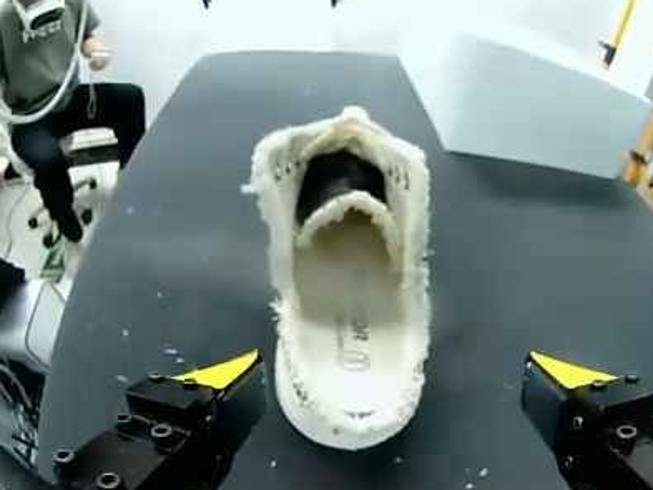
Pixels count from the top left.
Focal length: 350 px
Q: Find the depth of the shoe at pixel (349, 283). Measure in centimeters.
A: Close to 19.4 cm.
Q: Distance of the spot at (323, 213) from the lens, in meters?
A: 0.178 m or so.
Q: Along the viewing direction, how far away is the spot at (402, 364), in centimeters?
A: Roughly 15.4 cm from the viewpoint.
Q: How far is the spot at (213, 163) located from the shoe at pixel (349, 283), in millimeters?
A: About 214 mm, straight-line.
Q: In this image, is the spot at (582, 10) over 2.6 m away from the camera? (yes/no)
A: no
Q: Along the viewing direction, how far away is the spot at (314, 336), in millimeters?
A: Maybe 177 mm.
